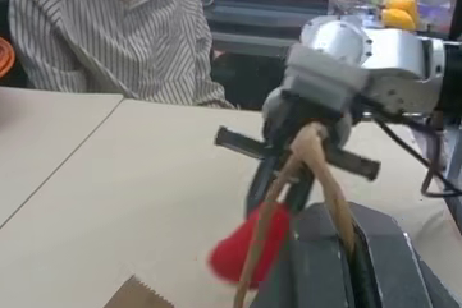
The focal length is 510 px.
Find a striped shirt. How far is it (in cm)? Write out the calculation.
Pixel: (83, 38)
Endpoints: (10, 6), (207, 29)
Span in the image = sqrt((207 - 10)**2 + (29 - 6)**2) = 198 px
Physical span ~ 36.2 cm
Depth = focal length * physical span / span in the image = 510 * 36.2 / 198 = 93.2 cm
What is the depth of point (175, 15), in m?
0.987
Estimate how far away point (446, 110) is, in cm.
39.9
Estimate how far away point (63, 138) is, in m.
0.617
